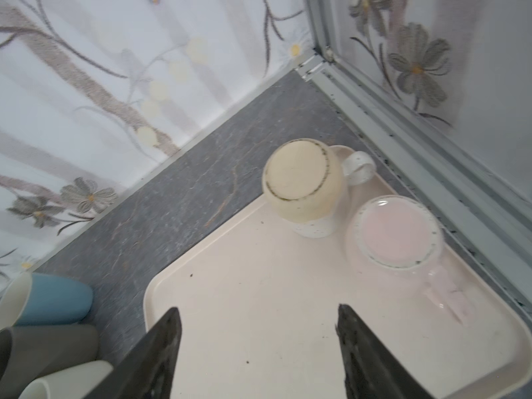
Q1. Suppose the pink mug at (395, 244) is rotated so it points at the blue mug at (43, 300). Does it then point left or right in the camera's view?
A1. left

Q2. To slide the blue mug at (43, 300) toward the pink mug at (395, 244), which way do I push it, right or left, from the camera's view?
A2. right

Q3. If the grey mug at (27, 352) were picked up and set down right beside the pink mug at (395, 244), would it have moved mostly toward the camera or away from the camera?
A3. toward the camera

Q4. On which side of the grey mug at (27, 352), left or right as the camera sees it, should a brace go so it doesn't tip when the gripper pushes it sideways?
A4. left

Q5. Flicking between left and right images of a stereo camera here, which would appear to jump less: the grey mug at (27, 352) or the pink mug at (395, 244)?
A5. the grey mug

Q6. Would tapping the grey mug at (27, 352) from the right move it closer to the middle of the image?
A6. no

